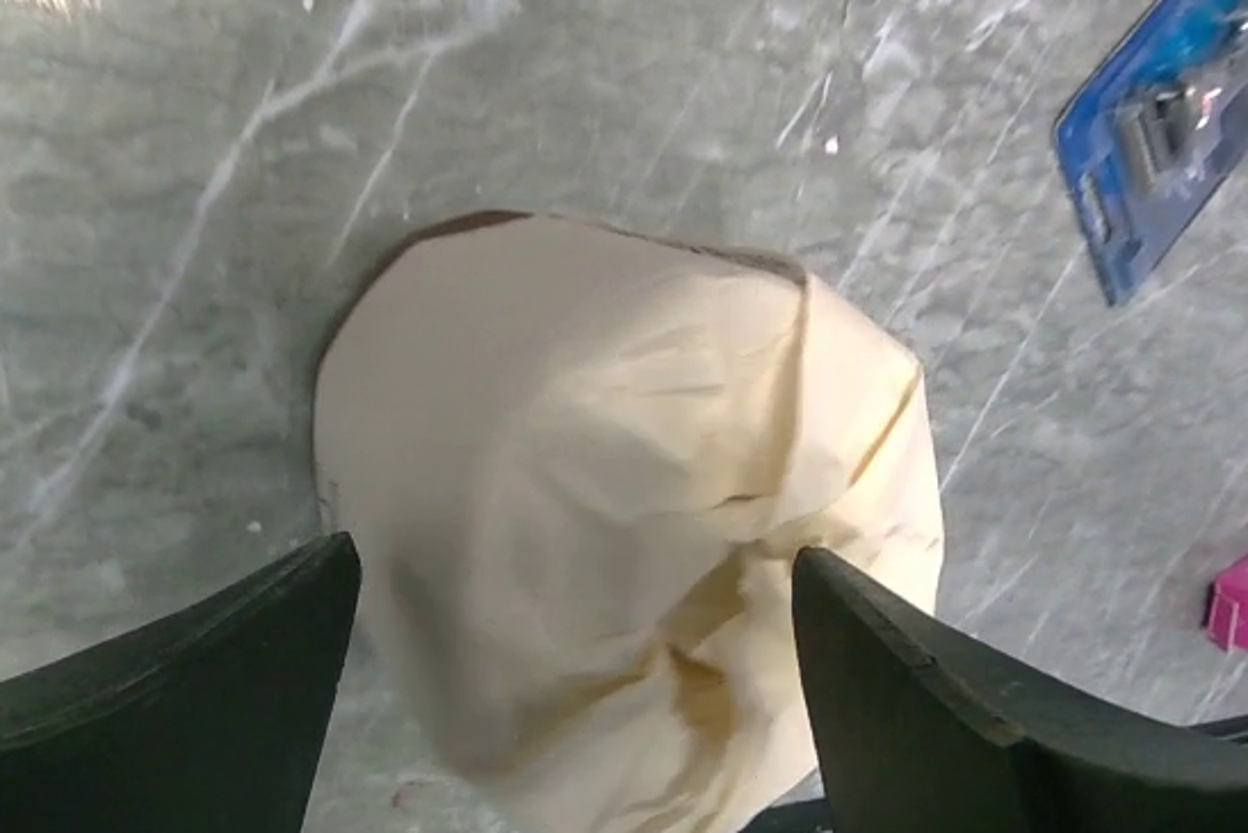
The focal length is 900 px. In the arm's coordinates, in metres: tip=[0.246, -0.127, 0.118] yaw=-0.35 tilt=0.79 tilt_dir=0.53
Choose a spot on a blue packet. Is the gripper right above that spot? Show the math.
Blue packet: at (1210, 76)
Where the gripper would land: (570, 559)
Error right in the image: about 0.337 m
Error up in the image: about 0.103 m
Image right, in the arm's axes = (cos(yaw), sin(yaw)) = (cos(-0.35), sin(-0.35)) = (0.939, -0.343)
Image up, in the arm's axes = (-sin(yaw), cos(yaw)) = (0.343, 0.939)
Move = error right * image right + error up * image up = 0.337 * (0.939, -0.343) + 0.103 * (0.343, 0.939) = (0.352, -0.019) m
New position = tip + move = (0.246, -0.127) + (0.352, -0.019) = (0.598, -0.146) m
Length of the move = sqrt(0.352^2 + (-0.019)^2) = 0.353 m
Lined up (within 0.02 m)? 0.353 >= 0.02, so no
